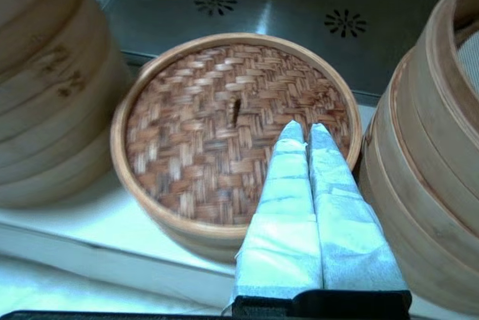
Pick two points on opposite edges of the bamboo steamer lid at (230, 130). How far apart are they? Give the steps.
Real span ≈ 26.3 cm
Endpoints: (139, 201), (322, 60)
Apparent span = sqrt((322 - 139)^2 + (201 - 60)^2) = 231 px
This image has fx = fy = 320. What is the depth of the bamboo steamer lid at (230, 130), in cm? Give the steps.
Depth = focal length * real span / apparent span = 320 * 26.3 / 231 = 36.4 cm
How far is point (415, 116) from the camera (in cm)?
23.5
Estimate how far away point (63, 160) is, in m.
0.356
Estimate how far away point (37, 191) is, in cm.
37.3
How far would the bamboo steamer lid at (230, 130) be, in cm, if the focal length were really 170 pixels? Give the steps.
Depth = focal length * real span / apparent span = 170 * 26.3 / 231 = 19.4 cm
